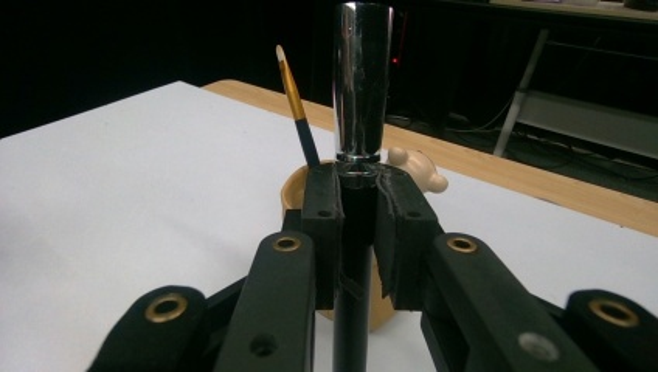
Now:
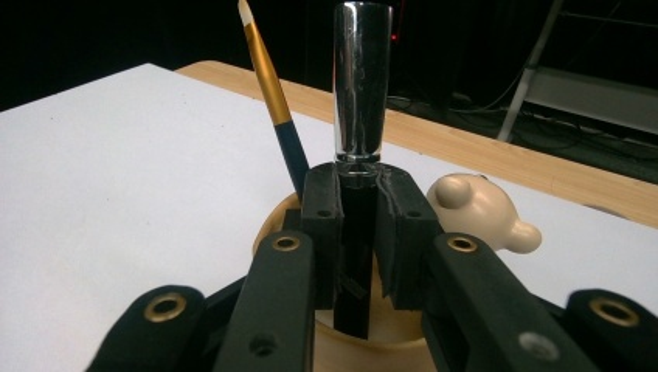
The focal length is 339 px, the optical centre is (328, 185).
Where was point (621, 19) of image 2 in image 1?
[602, 49]
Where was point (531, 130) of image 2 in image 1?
[525, 150]
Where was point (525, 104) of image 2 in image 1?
[518, 125]
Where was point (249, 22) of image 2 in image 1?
[282, 59]
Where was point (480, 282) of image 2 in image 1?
on the gripper
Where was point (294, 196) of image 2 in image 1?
[306, 168]
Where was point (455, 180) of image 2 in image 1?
[401, 150]
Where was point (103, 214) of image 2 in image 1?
[155, 195]
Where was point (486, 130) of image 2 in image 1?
[482, 148]
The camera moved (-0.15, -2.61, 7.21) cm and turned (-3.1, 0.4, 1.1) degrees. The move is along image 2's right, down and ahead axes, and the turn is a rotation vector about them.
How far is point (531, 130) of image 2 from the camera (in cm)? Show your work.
Same point in image 1: (525, 150)
Lens distortion: small
Corrected for the turn = (525, 150) rotated by (3.1, -0.4, -1.1) degrees = (522, 128)
Disparity in x = 522 − 531 = -9 px, too small to triangulate
Depth ≈ 171.0 cm
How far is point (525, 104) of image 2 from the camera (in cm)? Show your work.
Same point in image 1: (518, 125)
Lens distortion: small
Corrected for the turn = (518, 125) rotated by (3.1, -0.4, -1.1) degrees = (516, 102)
Disparity in x = 516 − 525 = -9 px, too small to triangulate
Depth ≈ 171.6 cm
